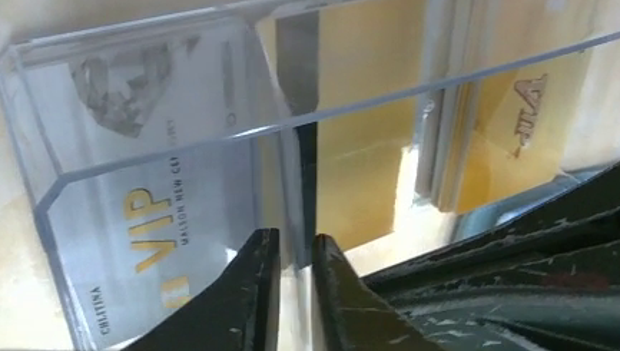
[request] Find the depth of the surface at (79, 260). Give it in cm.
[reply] ~15.5 cm.
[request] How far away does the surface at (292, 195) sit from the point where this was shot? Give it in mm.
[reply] ~182 mm.
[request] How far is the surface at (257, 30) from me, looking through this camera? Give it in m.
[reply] ~0.154 m.
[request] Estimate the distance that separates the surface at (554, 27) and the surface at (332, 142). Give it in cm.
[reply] ~8.8 cm.
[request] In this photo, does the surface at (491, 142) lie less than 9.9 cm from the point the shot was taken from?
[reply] No.
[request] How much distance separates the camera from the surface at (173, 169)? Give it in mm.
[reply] ~154 mm.
